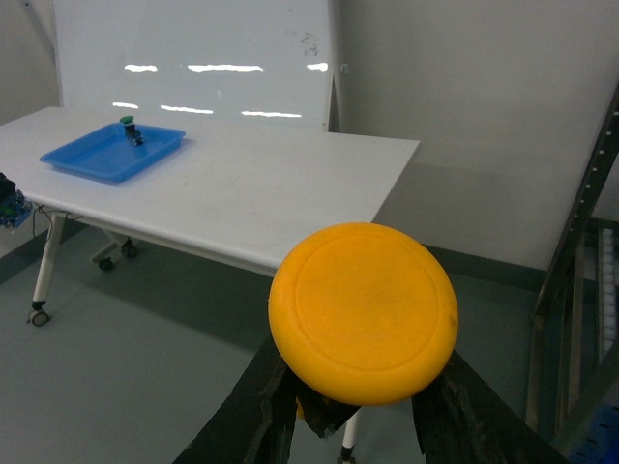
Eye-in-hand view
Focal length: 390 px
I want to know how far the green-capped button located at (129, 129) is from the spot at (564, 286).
around 1.306 m
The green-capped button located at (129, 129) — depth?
around 1.043 m
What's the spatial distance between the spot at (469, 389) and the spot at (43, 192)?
around 1.105 m
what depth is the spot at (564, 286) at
around 1.117 m
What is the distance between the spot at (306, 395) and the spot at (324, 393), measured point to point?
around 0.011 m
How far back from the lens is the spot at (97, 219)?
around 0.826 m
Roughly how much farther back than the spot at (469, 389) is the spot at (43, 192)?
around 0.856 m
